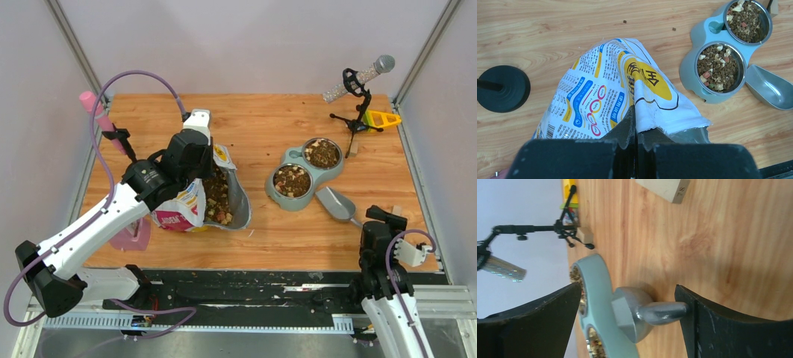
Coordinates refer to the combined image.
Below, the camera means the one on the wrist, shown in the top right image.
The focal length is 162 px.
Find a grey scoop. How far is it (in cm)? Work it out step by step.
Location: (771, 89)
Opposite edges: (763, 102), (776, 75)
Size in the image = sqrt((776 - 763)^2 + (102 - 75)^2) = 30 px
Actual size ≈ 8.1 cm
Distance from the camera = focal length * actual size / size in the image = 162 * 8.1 / 30 = 43.7 cm
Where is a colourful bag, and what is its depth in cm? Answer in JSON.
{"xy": [596, 89], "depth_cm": 18.2}
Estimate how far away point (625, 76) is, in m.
0.161
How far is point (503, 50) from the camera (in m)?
0.385
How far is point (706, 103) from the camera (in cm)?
41.9
